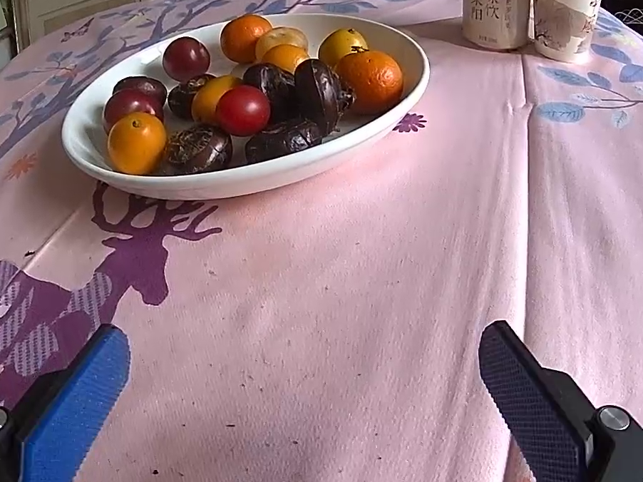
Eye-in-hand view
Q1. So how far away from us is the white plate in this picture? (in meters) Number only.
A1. 0.277

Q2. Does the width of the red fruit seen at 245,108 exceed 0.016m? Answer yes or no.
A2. yes

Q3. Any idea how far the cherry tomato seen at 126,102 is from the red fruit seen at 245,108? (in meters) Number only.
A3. 0.086

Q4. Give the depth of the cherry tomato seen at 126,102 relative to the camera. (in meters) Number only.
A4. 0.259

